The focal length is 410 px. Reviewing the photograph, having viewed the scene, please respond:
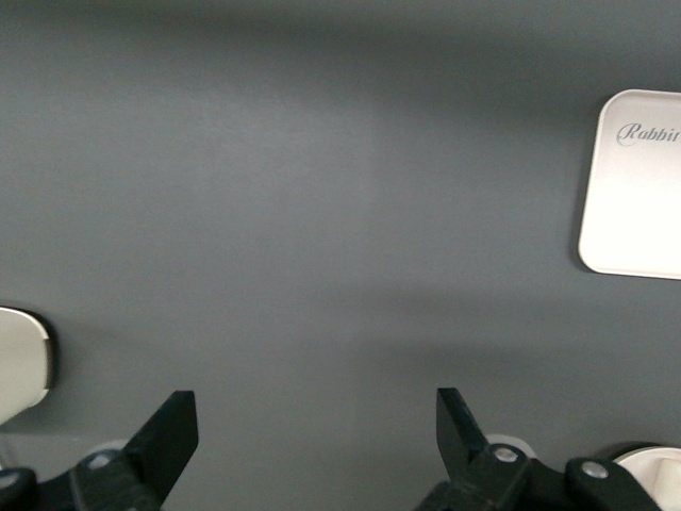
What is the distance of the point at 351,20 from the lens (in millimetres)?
483

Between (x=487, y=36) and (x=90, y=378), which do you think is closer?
(x=487, y=36)

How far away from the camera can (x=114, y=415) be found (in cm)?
55.8

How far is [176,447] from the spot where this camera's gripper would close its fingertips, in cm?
5.4

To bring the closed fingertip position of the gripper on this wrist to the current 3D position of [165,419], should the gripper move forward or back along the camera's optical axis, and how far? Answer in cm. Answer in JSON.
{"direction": "back", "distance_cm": 3.7}

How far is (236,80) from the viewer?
494mm

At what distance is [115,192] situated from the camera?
514 mm

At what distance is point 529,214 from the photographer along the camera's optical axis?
512mm

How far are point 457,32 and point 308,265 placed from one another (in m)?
0.33

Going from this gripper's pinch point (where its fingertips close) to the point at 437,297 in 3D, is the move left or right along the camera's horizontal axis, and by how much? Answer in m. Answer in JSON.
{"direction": "right", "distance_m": 0.131}

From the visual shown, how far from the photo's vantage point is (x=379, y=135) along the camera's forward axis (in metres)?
0.50

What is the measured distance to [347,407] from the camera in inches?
21.72

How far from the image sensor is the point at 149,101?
0.50 meters

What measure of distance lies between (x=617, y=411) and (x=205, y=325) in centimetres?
56.0

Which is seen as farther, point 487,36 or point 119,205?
point 119,205

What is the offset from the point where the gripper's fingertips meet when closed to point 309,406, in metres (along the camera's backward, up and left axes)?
(-0.388, -0.134, 0.036)

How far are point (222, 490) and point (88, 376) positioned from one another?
0.24m

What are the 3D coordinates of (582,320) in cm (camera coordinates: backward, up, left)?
(-53.0, -7.9, -30.9)

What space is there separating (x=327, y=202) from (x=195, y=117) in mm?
191

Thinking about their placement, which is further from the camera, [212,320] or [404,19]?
[212,320]

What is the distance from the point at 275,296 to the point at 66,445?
1.194 feet

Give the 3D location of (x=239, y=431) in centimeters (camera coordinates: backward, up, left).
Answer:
(-55.9, -23.4, 14.1)

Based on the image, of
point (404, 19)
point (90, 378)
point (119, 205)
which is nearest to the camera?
point (404, 19)

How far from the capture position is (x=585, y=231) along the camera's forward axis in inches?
20.15

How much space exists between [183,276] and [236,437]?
231 mm

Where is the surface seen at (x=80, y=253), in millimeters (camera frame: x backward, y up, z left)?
(-526, 8, 339)

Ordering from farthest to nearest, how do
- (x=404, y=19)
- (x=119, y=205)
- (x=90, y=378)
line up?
(x=90, y=378) → (x=119, y=205) → (x=404, y=19)
